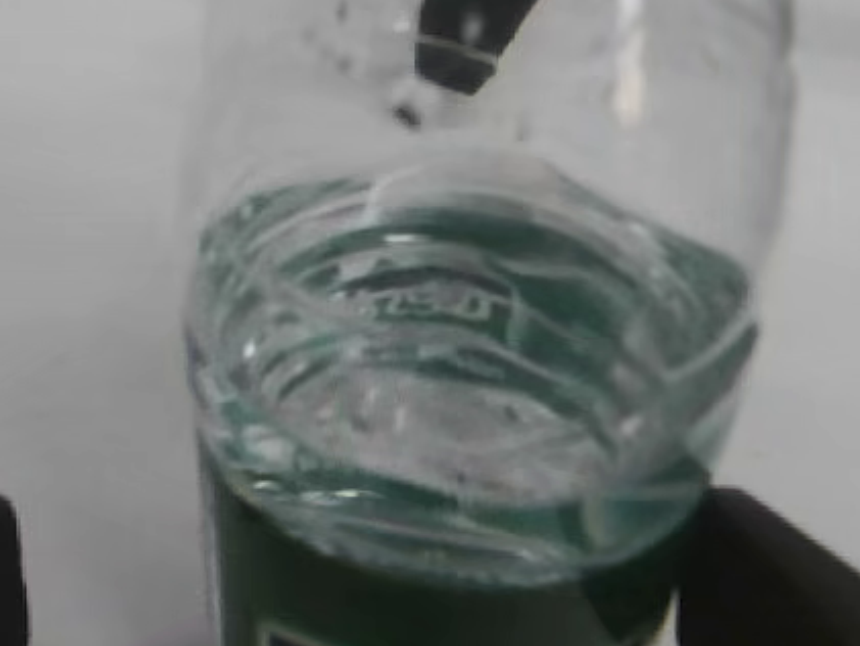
Input: Is the bottle within a radius of 0.05 metres around the gripper fingertips? Write 1 for yes and 0 for no.
Output: 1
